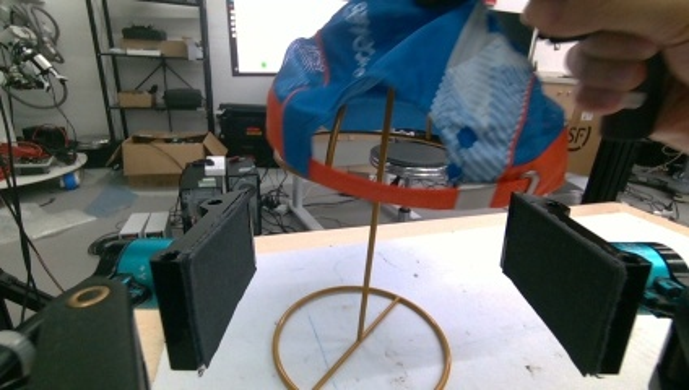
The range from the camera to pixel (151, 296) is 74 millimetres.
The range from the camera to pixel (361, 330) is 317 millimetres.
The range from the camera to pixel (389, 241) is 514 millimetres.
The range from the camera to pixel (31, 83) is 2174 millimetres.
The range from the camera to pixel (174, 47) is 2664 millimetres.
